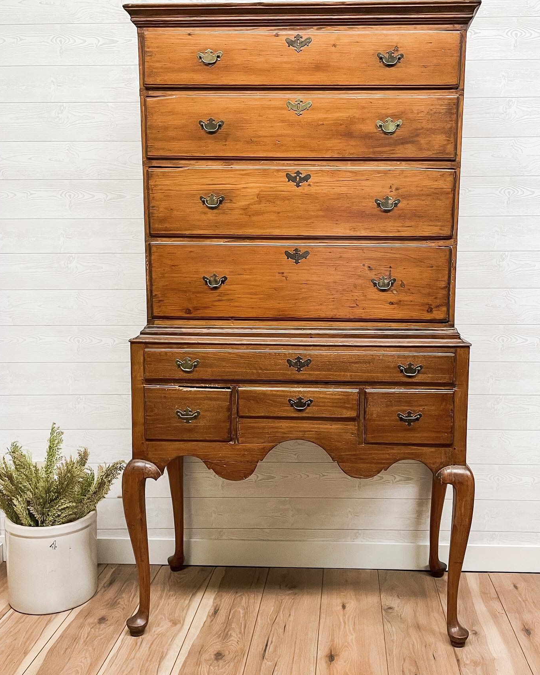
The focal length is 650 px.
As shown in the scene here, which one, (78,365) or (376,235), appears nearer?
(376,235)

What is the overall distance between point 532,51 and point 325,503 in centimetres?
184

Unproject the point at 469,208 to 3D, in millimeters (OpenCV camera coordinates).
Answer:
(735, -476, 2392)

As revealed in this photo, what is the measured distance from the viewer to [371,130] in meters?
1.91

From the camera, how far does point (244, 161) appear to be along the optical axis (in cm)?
195

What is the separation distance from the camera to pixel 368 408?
77.1 inches

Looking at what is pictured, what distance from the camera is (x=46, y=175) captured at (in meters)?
2.48

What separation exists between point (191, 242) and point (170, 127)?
342mm

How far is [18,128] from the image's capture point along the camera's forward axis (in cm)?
247

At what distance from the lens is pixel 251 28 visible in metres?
1.90

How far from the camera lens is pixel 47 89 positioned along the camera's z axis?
2.44 metres

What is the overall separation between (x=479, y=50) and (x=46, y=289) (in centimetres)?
184

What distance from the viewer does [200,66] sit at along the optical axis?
1.92m

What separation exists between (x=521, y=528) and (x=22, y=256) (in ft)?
7.23

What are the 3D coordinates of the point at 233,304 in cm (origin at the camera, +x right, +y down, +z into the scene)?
(-11, -10, 200)

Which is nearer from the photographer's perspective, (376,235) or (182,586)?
(376,235)

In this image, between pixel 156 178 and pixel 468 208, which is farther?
pixel 468 208

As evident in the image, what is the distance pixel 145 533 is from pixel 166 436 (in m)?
0.34

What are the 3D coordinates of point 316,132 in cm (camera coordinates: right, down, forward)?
(14, -60, 192)

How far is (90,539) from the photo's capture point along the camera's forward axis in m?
2.32

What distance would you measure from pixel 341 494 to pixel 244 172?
1.30 metres
